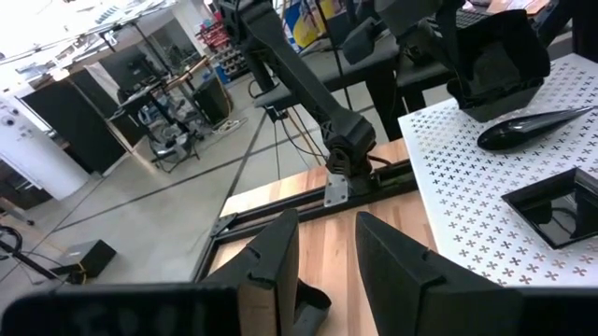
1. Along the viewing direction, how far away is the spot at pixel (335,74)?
~2.7 feet.
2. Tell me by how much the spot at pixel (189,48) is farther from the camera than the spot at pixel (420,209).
~14.1 feet.
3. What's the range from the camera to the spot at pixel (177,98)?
~15.2 feet.
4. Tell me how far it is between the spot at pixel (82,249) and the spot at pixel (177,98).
~8.4 feet.
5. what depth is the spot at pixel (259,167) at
~9.9 feet.
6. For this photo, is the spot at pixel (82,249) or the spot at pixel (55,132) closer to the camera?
The spot at pixel (82,249).
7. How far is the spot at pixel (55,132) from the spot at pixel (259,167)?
~11.7 feet.
